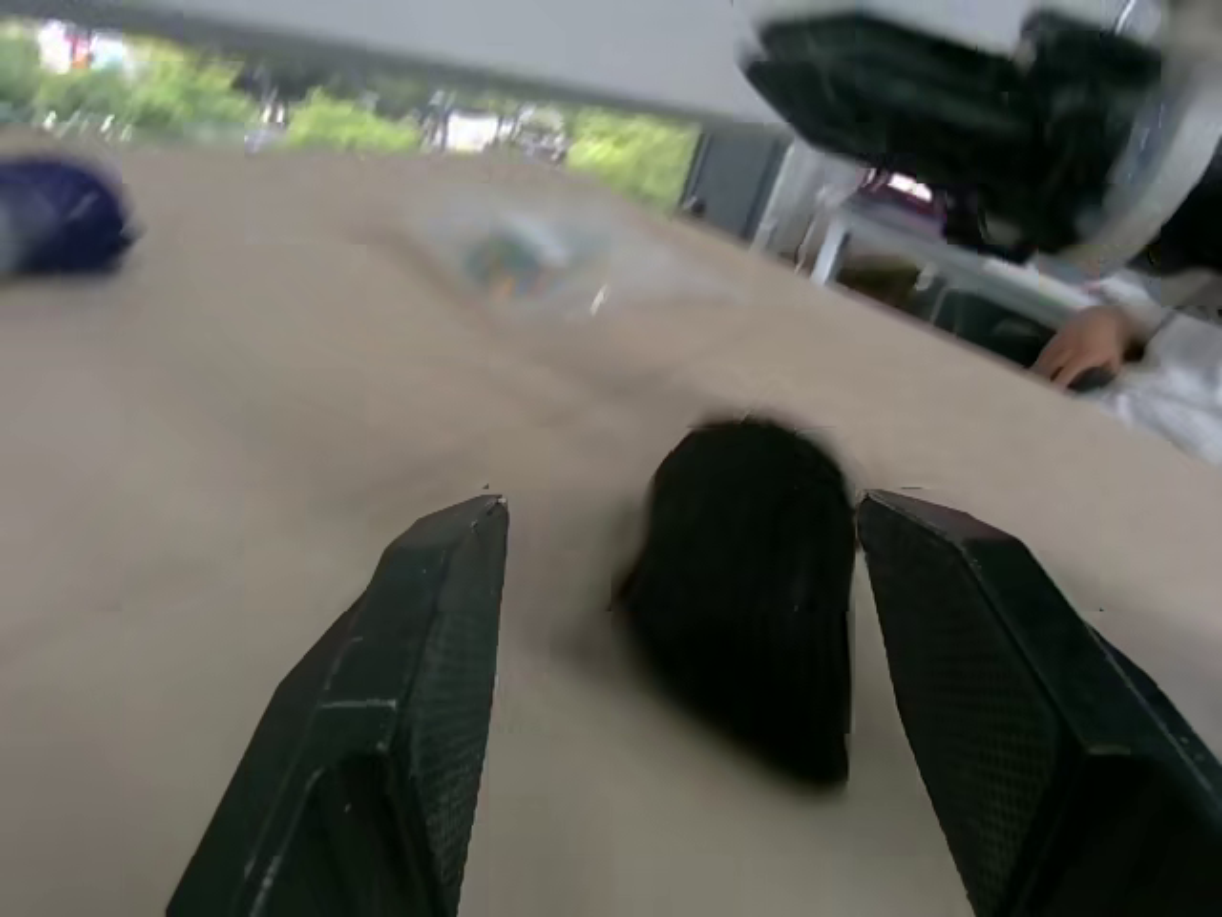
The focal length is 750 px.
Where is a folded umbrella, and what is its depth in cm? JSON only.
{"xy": [56, 213], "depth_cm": 28.4}
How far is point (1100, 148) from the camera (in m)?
0.17
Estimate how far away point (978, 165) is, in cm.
18.3
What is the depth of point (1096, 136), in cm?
17.4
